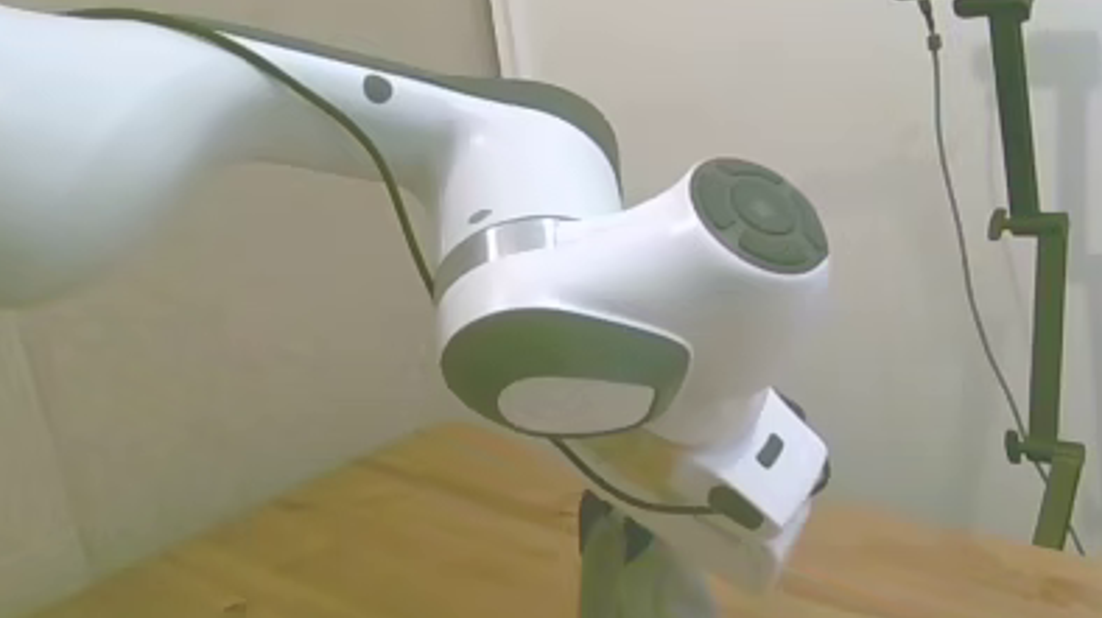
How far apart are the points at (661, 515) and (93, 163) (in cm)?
37.9
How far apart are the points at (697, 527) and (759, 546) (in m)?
0.041
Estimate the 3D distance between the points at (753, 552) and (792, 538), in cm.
2.6
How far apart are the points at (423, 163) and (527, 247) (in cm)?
9.1
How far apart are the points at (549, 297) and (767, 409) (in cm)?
18.0
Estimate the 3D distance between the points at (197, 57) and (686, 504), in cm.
35.3
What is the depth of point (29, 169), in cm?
36.5
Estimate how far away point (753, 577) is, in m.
0.629
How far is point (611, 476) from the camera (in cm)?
64.6
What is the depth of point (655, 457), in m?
0.568
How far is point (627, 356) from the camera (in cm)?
47.5
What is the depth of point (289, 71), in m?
0.479
